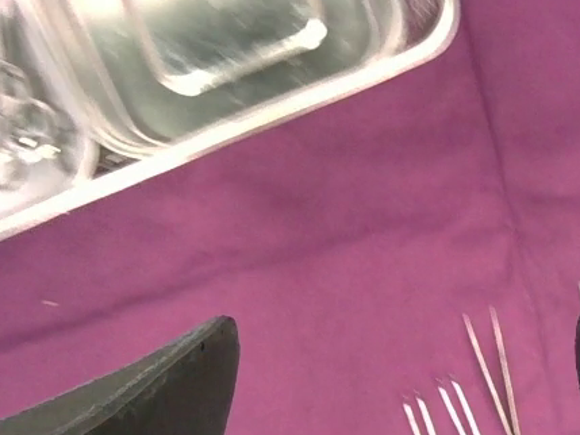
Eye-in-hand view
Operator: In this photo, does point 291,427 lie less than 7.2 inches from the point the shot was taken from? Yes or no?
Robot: No.
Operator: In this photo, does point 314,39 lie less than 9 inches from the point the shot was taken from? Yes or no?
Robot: No.
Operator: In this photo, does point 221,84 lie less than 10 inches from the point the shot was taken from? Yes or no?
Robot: No.
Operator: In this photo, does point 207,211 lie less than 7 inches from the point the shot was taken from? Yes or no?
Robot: No.
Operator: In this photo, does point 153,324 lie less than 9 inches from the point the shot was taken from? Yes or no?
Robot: No.
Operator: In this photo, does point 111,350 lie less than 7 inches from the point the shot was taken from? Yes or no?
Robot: No.
